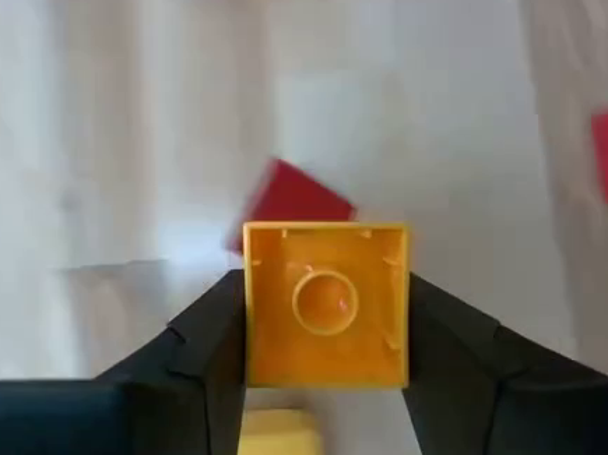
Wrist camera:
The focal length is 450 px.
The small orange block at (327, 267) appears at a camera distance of 0.091 metres.
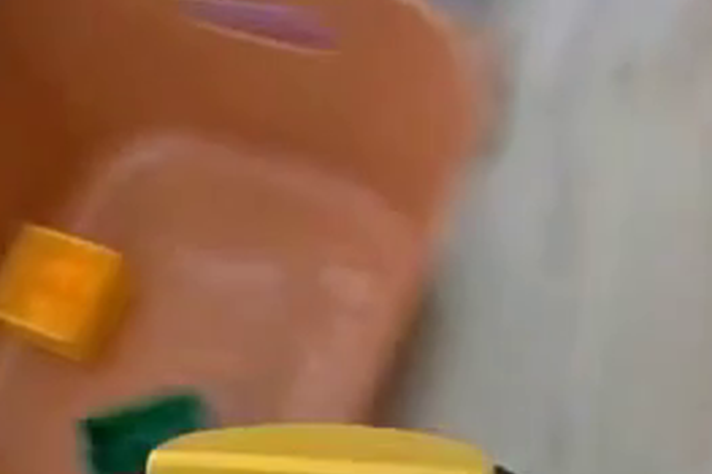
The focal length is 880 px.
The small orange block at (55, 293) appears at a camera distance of 0.262 metres.
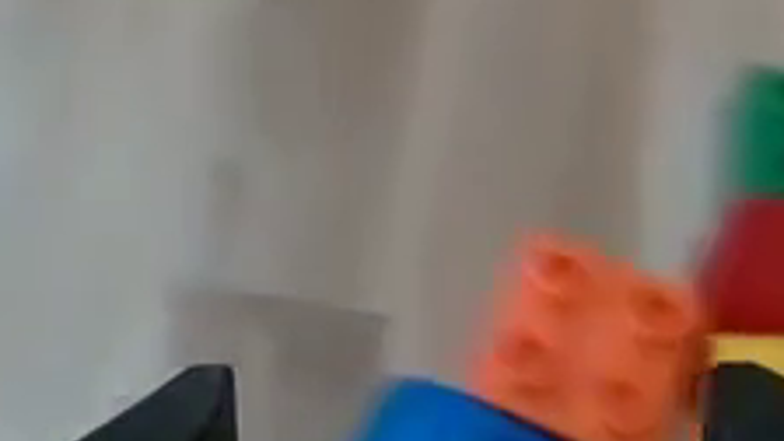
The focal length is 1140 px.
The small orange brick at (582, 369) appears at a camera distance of 0.185 metres.
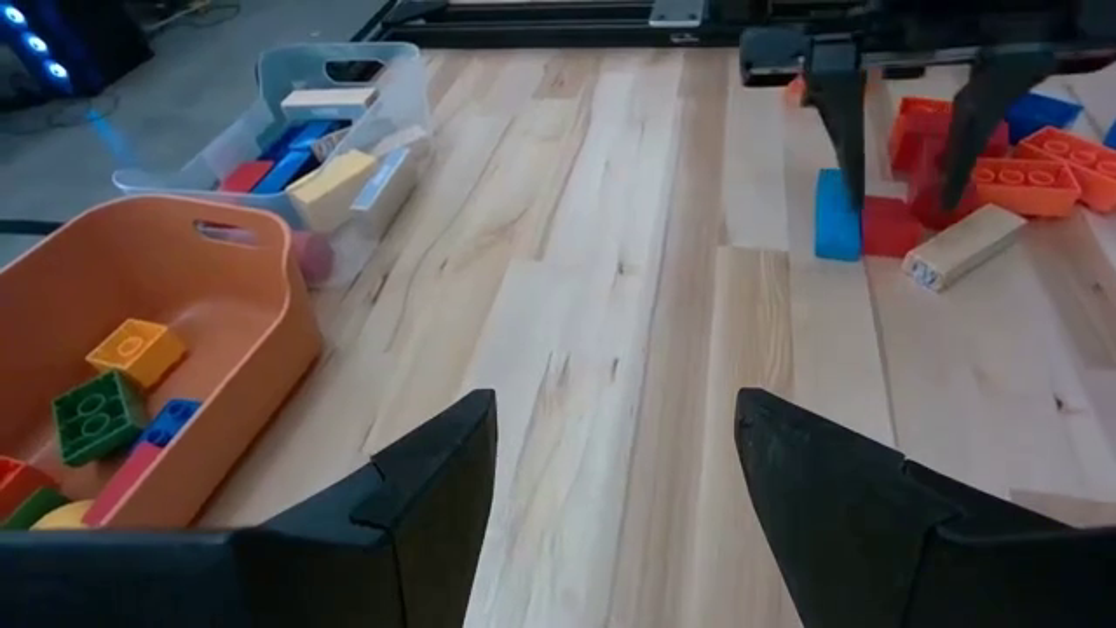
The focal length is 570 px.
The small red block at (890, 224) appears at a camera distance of 0.341 metres.
